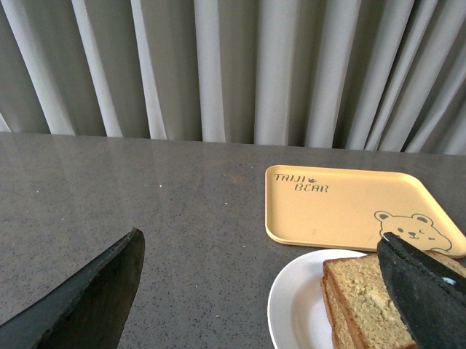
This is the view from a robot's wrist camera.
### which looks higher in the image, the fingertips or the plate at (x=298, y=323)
the fingertips

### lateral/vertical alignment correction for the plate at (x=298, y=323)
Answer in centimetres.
right by 6.7, then down by 23.8

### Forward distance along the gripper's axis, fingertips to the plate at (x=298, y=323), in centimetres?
12.4

